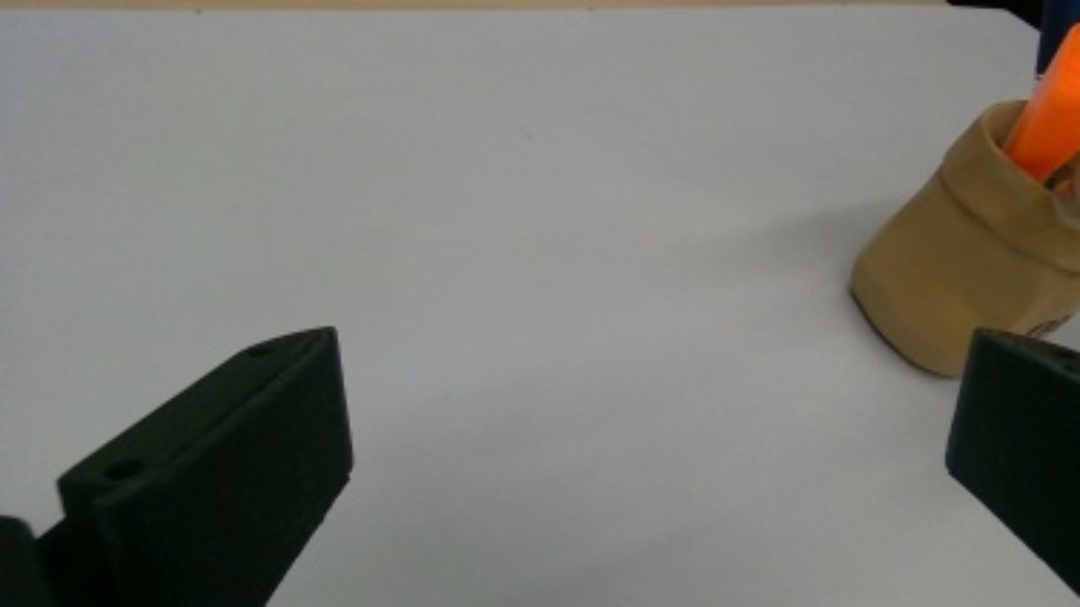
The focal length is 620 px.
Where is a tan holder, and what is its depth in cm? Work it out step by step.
Position in the image: (972, 264)
Endpoints: (923, 189), (1070, 316)
Span in the image = √((1070 − 923)² + (316 − 189)²) = 194 px
True span ≈ 6.7 cm
Distance = focal length × true span ÷ span in the image = 620 × 6.7 ÷ 194 = 21.4 cm
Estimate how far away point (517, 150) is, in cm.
26.8
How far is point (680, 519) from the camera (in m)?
0.183
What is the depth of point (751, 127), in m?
0.319
